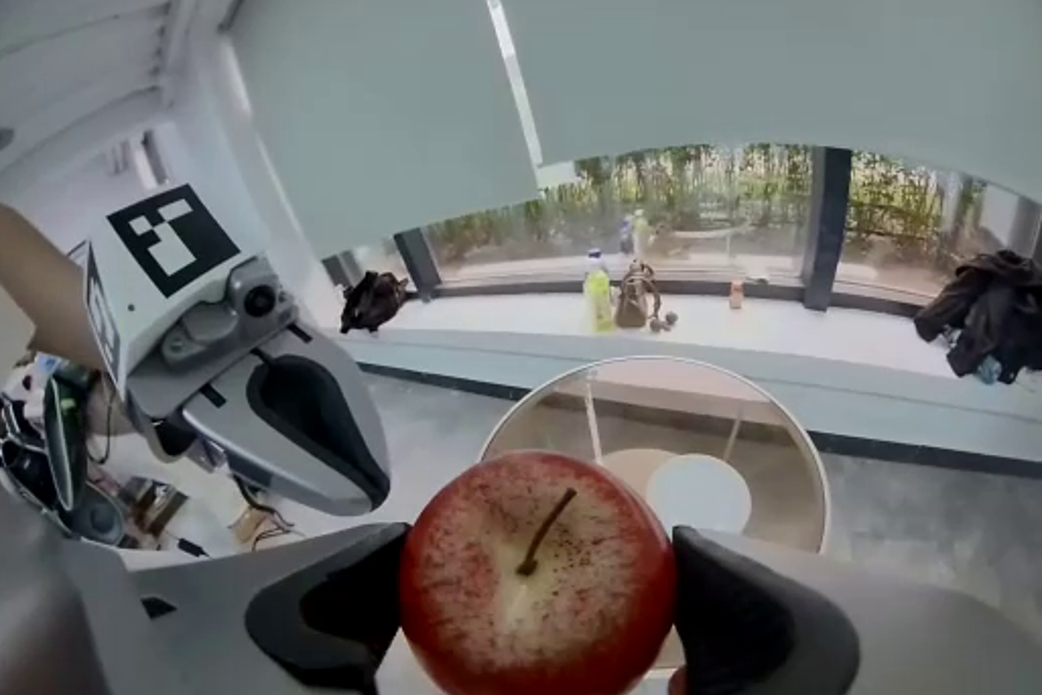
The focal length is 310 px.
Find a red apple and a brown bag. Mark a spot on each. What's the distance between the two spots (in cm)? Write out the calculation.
Red apple: pixel (541, 635), depth ≈ 5.3 cm
Brown bag: pixel (640, 281), depth ≈ 87.4 cm
Difference across the image ≈ 47.4 cm
Depth difference = 87.4 - 5.3 = 82.1 cm
Straight-line distance = √(difference across the image² + depth difference²) = √(47.4² + 82.1²) = 94.8 cm
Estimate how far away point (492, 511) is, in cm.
7.2
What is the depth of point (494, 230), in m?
1.334
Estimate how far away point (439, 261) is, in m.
1.607
